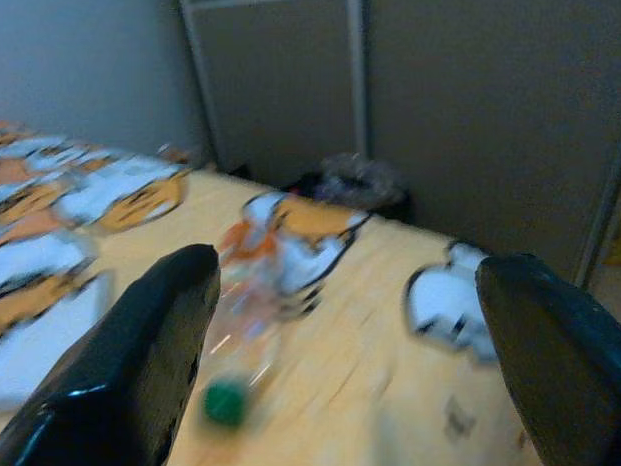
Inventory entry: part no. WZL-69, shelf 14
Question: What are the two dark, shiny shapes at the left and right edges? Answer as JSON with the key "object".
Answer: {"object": "gripper fingers"}

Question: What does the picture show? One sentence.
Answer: A blurry view between two black gripper fingers of a clear object with a green end on a tan surface with cartoon prints, with dark panels behind.

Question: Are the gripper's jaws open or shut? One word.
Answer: Open

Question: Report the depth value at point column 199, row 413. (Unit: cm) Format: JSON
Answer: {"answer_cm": 23}

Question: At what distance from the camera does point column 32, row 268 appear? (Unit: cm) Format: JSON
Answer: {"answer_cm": 36}

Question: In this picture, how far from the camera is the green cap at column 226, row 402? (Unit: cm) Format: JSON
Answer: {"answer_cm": 23}

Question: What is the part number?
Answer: WZL-69

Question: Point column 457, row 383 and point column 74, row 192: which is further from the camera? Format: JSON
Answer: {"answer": "point column 74, row 192"}

